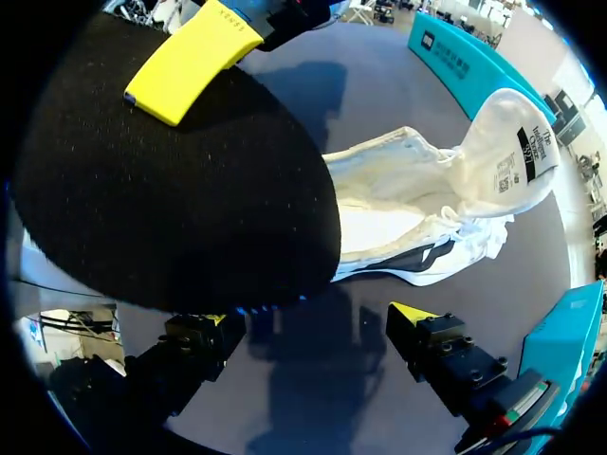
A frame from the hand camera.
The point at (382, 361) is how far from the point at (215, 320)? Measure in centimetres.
Approximately 17.1 centimetres
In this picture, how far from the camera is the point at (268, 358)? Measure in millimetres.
Approximately 168 millimetres
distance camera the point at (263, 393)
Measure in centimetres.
Approximately 15.6 centimetres
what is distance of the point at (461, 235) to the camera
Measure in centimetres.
Approximately 13.3 centimetres
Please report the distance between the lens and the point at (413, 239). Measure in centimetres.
Approximately 9.1 centimetres
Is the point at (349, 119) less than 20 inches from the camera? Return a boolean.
True
